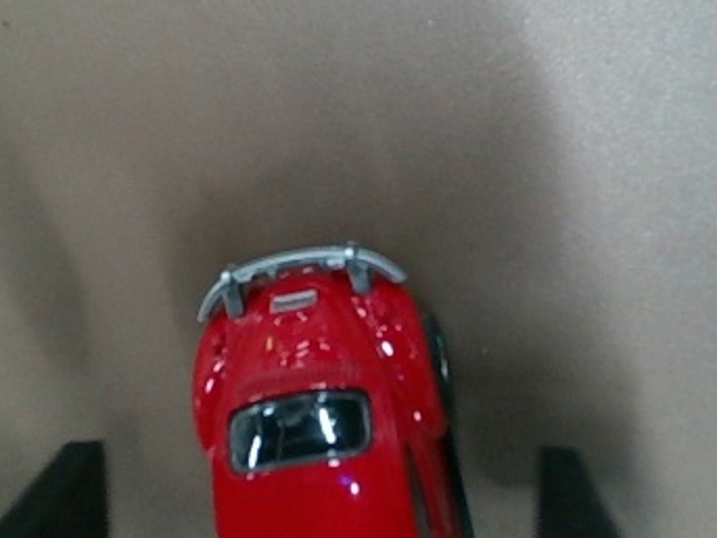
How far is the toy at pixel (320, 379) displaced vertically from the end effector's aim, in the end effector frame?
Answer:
1.3 inches up
